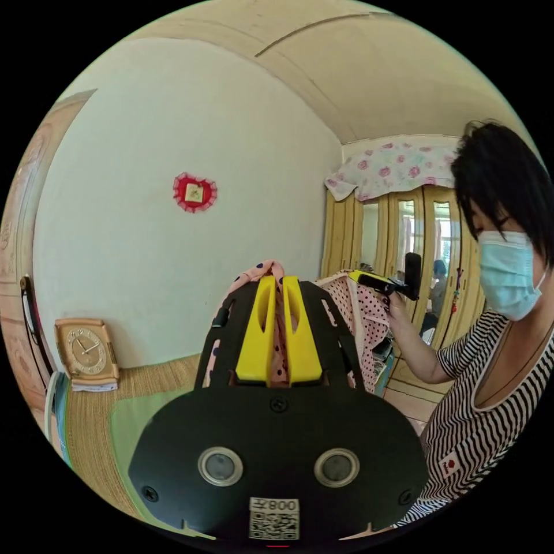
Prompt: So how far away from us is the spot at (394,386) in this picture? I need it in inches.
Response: 45.6

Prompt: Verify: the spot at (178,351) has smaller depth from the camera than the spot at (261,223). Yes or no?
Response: yes

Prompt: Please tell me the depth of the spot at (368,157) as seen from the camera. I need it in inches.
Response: 49.6

